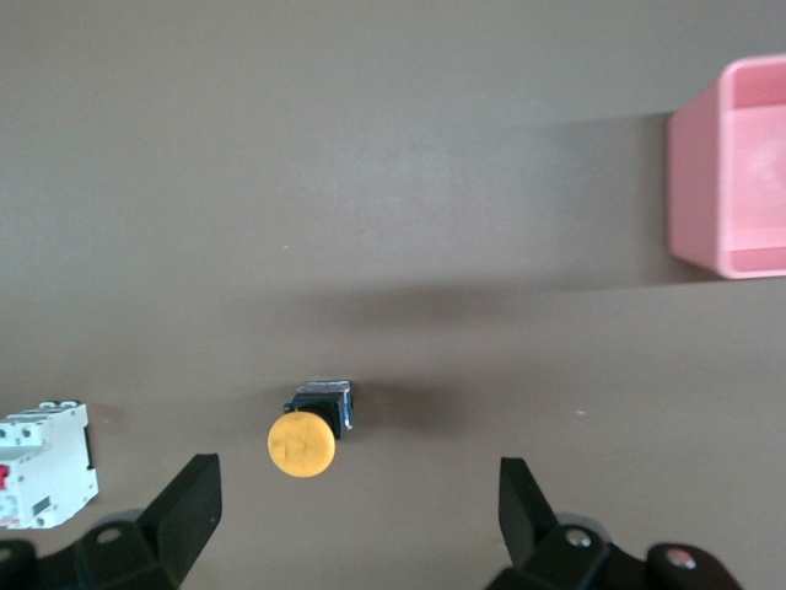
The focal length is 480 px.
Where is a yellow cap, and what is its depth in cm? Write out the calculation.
Position in the image: (301, 441)
Opposite edges: (268, 444), (334, 444)
Size in pixels = 334 − 268 = 66 px
Real size ≈ 3.8 cm
Distance from the camera = focal length × real size ÷ size in pixels = 480 × 3.8 ÷ 66 = 27.6 cm
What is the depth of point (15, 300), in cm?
35.1
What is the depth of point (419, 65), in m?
0.31
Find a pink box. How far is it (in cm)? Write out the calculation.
Position in the image: (727, 135)
Opposite edges: (727, 66), (727, 277)
Size in pixels = 277 − 66 = 211 px
Real size ≈ 10.5 cm
Distance from the camera = focal length × real size ÷ size in pixels = 480 × 10.5 ÷ 211 = 23.9 cm
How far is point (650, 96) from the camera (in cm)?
30.4
